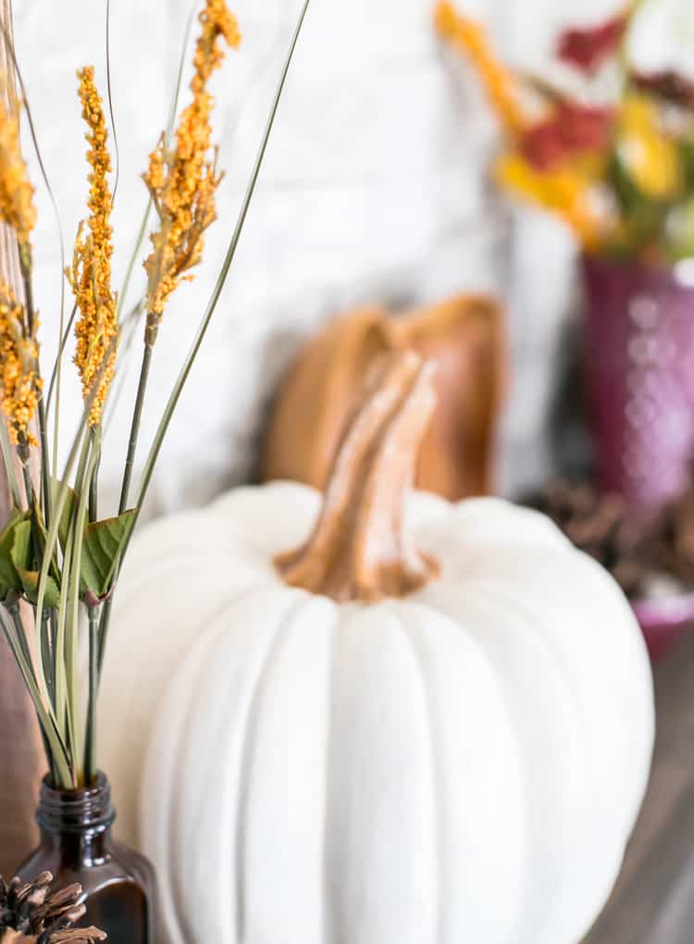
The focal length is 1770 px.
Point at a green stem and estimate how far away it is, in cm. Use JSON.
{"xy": [92, 698], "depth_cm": 62.6}
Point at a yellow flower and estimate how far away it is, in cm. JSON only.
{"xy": [93, 262], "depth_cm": 55.6}
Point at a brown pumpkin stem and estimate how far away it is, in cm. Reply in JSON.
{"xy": [371, 493], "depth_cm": 77.0}
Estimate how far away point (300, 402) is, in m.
0.951
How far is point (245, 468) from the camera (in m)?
0.973
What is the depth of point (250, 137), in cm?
90.5
